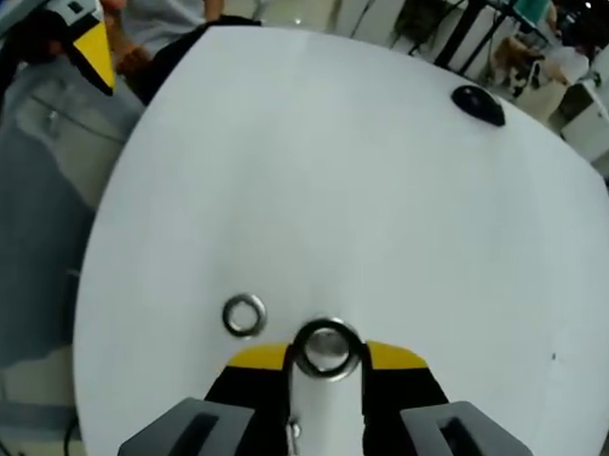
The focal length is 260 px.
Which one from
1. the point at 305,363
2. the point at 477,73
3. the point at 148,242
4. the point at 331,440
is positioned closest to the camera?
the point at 305,363

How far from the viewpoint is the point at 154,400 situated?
0.154m

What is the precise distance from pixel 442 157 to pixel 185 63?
366 mm

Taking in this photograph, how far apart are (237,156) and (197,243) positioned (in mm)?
91

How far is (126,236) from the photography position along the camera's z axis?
0.199 meters

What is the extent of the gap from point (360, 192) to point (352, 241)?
4.8 centimetres

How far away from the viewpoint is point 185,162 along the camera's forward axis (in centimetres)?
22.8

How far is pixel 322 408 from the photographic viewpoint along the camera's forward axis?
0.552 ft

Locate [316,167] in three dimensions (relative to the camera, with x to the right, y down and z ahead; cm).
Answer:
(1.1, -5.7, 23.8)

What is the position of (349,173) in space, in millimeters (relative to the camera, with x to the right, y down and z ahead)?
(43, -52, 240)

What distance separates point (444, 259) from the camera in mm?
220

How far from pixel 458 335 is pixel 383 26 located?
1965 millimetres

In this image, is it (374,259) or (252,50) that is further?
(252,50)

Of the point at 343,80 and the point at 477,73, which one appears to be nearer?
the point at 343,80

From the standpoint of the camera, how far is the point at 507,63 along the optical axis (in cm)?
113.7

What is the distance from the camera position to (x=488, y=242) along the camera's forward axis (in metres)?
0.233

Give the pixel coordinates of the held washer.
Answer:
(302, 347)

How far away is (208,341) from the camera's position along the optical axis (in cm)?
17.9
